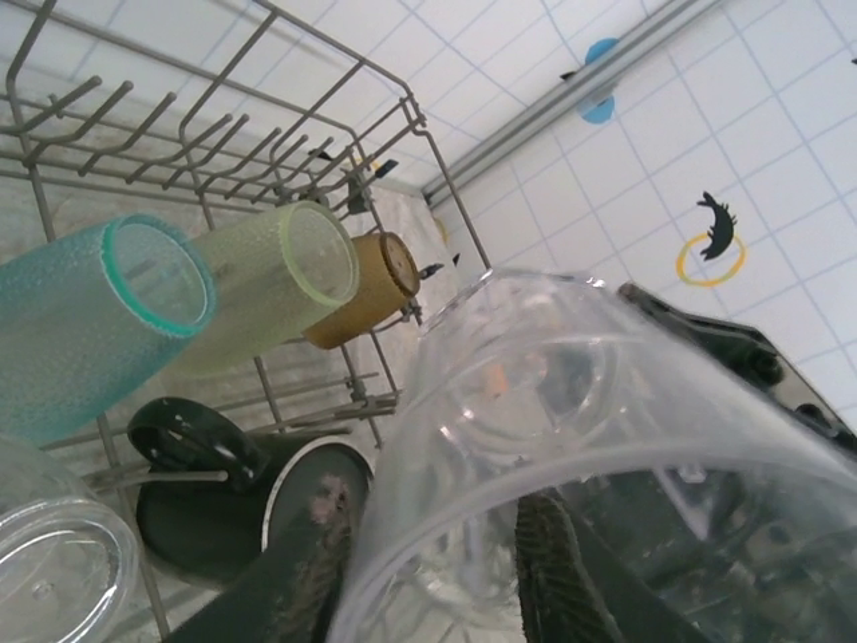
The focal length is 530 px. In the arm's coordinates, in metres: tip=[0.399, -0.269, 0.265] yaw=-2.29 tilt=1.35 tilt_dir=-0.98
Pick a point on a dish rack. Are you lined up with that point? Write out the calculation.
Dish rack: pixel (218, 174)
Where the gripper would land if lowered vertically: (82, 638)
Gap right in the picture: about -0.013 m, after correcting for the viewing angle (in raw pixels, the point is right of the landing spot)
Gap up in the picture: about 0.334 m
Picture right, in the arm's axes = (cos(yaw), sin(yaw)) = (cos(-2.29), sin(-2.29)) = (-0.659, -0.752)
Picture up, in the arm's axes = (-sin(yaw), cos(yaw)) = (0.752, -0.659)
Move = gap right * picture right + gap up * picture up = -0.013 * (-0.659, -0.752) + 0.334 * (0.752, -0.659) = (0.260, -0.210) m
Goal = tip + move = (0.399, -0.269) + (0.260, -0.210) = (0.659, -0.479) m
Distance to move = sqrt(0.260^2 + (-0.210)^2) = 0.334 m
Lined up (within 0.02 m)? 0.334 >= 0.02, so no
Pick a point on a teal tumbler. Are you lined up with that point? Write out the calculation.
Teal tumbler: pixel (105, 302)
Where the gripper would land if lowered vertically: (82, 638)
Gap right in the picture: about -0.048 m, after correcting for the viewing angle (in raw pixels, the point is right of the landing spot)
Gap up in the picture: about 0.093 m
Picture right, in the arm's axes = (cos(yaw), sin(yaw)) = (cos(-2.29), sin(-2.29)) = (-0.659, -0.752)
Picture up, in the arm's axes = (-sin(yaw), cos(yaw)) = (0.752, -0.659)
Move = gap right * picture right + gap up * picture up = -0.048 * (-0.659, -0.752) + 0.093 * (0.752, -0.659) = (0.102, -0.025) m
Goal = tip + move = (0.399, -0.269) + (0.102, -0.025) = (0.501, -0.294) m
Distance to move = sqrt(0.102^2 + (-0.025)^2) = 0.105 m
Lined up (within 0.02 m)? 0.105 >= 0.02, so no
